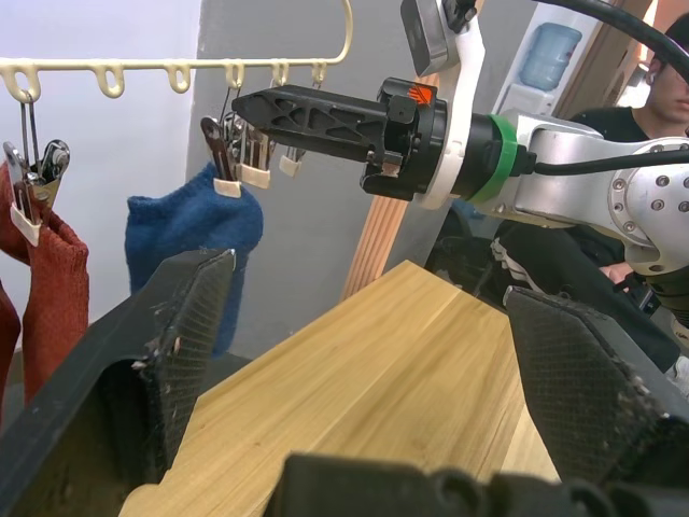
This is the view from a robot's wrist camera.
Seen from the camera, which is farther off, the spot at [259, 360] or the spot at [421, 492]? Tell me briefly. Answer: The spot at [259, 360] is more distant.
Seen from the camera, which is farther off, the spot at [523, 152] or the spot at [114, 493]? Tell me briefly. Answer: The spot at [523, 152] is more distant.
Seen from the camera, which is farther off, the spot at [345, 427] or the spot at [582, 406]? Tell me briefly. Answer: The spot at [345, 427] is more distant.
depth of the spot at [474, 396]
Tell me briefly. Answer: Its depth is about 447 millimetres.
